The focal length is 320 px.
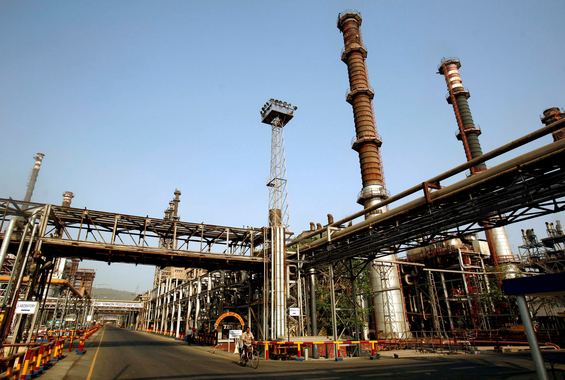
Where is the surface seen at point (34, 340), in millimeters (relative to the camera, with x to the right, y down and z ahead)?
(-15180, 9223, 19391)

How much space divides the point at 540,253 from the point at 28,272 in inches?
2327

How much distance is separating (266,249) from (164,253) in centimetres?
740

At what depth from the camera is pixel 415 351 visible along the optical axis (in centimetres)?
2256

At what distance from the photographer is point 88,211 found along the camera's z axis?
21609 millimetres

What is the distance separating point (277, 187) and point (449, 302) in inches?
1161

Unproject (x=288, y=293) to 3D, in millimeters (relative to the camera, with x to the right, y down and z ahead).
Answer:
(440, 7950, 24188)

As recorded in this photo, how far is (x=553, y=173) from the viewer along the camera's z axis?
1091cm

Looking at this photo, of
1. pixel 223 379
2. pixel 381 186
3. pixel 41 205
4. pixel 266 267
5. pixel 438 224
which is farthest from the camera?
pixel 381 186

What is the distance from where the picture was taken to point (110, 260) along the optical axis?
22750mm

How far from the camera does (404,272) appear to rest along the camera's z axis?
46562 mm

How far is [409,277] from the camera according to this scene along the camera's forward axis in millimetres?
44062

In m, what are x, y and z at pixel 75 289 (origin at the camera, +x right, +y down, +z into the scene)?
(-24.97, 11.99, 38.19)

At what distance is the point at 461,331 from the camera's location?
34.2 m

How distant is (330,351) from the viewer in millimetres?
19203

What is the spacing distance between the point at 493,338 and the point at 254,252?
24.0 m

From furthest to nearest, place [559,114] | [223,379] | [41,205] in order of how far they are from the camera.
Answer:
1. [559,114]
2. [41,205]
3. [223,379]

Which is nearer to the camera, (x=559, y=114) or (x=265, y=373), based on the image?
(x=265, y=373)

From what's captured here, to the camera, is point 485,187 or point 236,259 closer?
point 485,187

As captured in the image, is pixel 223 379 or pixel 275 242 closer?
pixel 223 379

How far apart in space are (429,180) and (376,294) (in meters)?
25.1

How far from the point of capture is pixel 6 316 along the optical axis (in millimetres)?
14164

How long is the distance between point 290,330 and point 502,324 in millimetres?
27797
